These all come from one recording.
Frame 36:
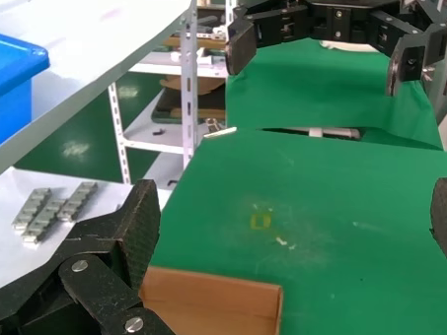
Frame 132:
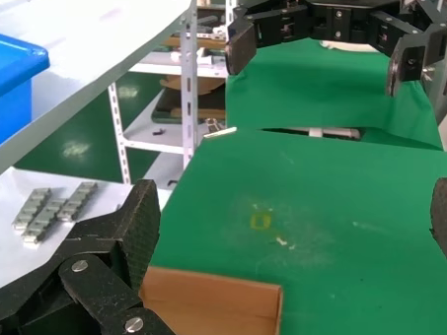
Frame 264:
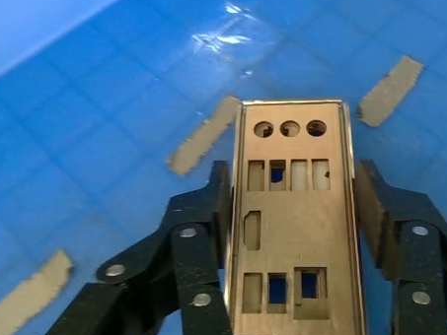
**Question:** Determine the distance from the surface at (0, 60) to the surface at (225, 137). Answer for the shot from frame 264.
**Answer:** The real-world distance between the surface at (0, 60) and the surface at (225, 137) is approximately 15.6 centimetres.

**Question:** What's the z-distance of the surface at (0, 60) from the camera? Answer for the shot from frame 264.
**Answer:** The range from the camera to the surface at (0, 60) is 27.6 centimetres.

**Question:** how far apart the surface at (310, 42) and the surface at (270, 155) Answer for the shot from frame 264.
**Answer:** The surface at (310, 42) and the surface at (270, 155) sit about 10.5 centimetres from each other.

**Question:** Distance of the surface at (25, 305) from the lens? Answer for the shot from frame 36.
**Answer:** The camera is separated from the surface at (25, 305) by 10.2 centimetres.

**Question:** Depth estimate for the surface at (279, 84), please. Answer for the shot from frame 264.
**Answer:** Measured from the camera, the surface at (279, 84) is 23.8 centimetres away.

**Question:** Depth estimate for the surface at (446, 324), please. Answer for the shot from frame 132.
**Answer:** The camera sees the surface at (446, 324) at a depth of 52.6 centimetres.

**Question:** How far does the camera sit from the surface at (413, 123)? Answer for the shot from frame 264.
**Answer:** The z-distance from the camera to the surface at (413, 123) is 21.4 centimetres.

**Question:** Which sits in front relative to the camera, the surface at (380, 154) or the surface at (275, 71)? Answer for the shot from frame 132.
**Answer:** Of the surface at (275, 71) and the surface at (380, 154), the one nearer the lens is the surface at (380, 154).

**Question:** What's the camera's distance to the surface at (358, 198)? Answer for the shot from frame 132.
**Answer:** From where the picture was taken, the surface at (358, 198) is about 73.8 centimetres away.

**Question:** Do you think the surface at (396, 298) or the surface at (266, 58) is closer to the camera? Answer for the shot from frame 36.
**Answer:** Comparing how far the surface at (396, 298) and the surface at (266, 58) are from the camera, the nearer is the surface at (396, 298).

